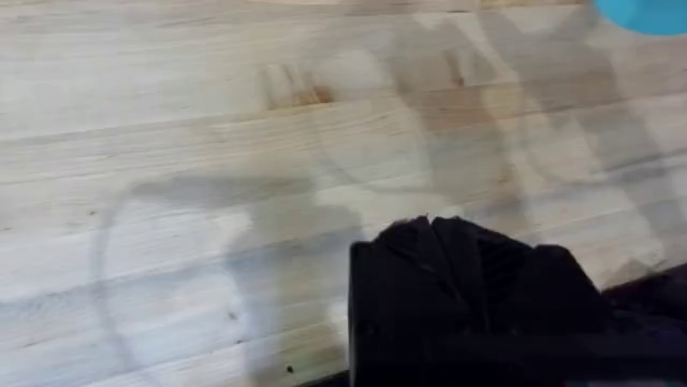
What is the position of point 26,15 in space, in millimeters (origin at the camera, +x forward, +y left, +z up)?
(348, 279, 162)

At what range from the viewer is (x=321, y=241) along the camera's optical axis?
41.8 centimetres

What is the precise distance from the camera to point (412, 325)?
0.128 metres

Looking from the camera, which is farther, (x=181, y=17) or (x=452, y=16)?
(x=452, y=16)

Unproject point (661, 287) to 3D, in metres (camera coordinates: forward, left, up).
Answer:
(0.530, -0.436, -0.122)

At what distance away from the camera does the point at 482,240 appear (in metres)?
0.171

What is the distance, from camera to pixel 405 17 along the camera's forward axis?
0.451 metres

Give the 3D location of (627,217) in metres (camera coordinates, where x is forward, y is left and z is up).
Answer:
(0.536, -0.394, -0.028)

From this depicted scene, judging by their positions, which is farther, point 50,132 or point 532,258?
point 50,132

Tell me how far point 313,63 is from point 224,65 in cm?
9.2

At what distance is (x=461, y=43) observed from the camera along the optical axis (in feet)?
1.544

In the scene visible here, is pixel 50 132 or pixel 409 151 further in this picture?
pixel 409 151

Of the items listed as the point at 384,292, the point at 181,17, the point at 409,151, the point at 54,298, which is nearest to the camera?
the point at 384,292

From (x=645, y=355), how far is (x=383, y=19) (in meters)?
0.420

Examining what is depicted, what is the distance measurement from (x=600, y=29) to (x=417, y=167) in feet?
1.110

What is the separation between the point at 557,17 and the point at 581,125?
14.4 centimetres

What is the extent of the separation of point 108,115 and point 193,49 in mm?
102

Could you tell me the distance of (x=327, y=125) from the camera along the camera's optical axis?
42.2 centimetres

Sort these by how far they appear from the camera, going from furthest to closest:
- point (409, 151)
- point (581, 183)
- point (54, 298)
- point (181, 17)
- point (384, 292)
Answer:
point (581, 183)
point (409, 151)
point (181, 17)
point (54, 298)
point (384, 292)

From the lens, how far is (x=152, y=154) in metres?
0.374

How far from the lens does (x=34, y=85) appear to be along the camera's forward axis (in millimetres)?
349

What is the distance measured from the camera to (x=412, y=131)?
1.477 ft

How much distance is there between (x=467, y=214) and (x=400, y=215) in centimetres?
8.7
